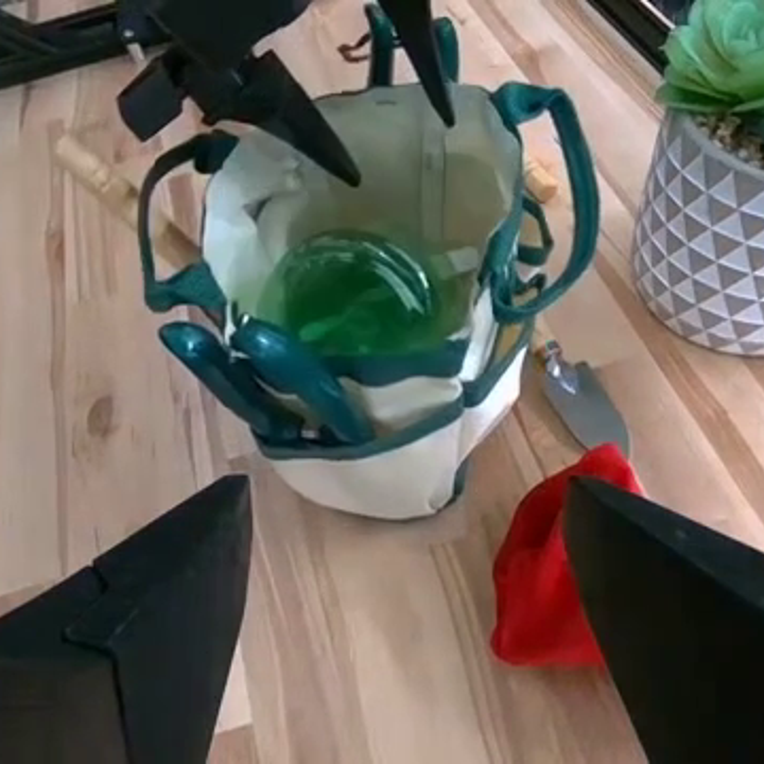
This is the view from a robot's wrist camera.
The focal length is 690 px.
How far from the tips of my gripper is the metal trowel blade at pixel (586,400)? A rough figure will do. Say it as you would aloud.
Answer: three hundred five millimetres
